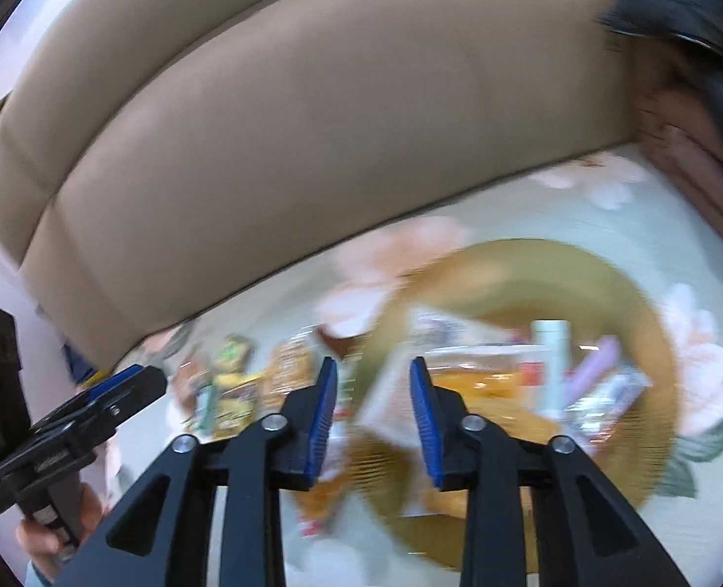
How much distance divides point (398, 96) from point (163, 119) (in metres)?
0.269

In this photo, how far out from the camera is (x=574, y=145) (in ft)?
1.049

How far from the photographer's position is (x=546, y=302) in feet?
0.748

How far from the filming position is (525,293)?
237 millimetres

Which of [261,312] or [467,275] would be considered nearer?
[467,275]

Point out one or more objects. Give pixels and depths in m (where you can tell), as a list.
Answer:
- gold plate (631,306): 0.175 m
- white packet (392,402): 0.199 m
- orange packet (489,385)

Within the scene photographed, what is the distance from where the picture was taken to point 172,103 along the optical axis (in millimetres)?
245

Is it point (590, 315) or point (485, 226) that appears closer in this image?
point (590, 315)

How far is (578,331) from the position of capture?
8.40 inches

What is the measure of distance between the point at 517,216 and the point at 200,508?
1.328 feet

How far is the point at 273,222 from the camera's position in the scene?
361 millimetres

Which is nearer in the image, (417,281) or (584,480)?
(584,480)

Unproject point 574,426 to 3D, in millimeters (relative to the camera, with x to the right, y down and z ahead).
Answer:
(161, 103, 174)

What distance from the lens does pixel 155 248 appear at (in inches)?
13.79

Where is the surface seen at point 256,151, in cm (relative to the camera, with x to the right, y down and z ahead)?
(-11.8, -15.7, 29.6)

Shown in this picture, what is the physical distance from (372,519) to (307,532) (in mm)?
61

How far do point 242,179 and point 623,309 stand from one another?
405 millimetres

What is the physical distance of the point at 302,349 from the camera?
1.022ft
